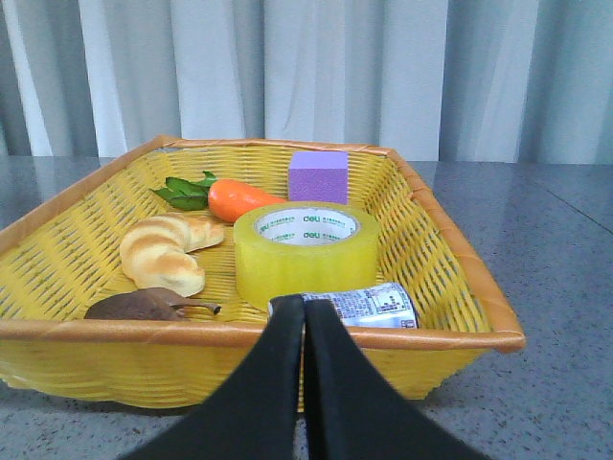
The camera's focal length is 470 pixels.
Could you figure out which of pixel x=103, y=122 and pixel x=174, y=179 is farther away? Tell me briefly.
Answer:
Given pixel x=103, y=122 and pixel x=174, y=179, the farther one from the lens is pixel x=103, y=122.
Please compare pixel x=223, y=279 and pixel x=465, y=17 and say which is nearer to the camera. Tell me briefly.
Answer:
Out of pixel x=223, y=279 and pixel x=465, y=17, closest to the camera is pixel x=223, y=279.
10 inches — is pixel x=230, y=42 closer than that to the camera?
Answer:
no
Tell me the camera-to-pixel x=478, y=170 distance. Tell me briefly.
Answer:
The depth of pixel x=478, y=170 is 27.6 inches.
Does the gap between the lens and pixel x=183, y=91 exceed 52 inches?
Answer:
no
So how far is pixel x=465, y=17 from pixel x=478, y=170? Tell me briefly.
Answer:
From pixel x=465, y=17 to pixel x=478, y=170 it is 8.6 inches.
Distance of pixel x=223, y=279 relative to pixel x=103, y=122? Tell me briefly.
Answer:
Between pixel x=103, y=122 and pixel x=223, y=279, the distance is 18.7 inches.
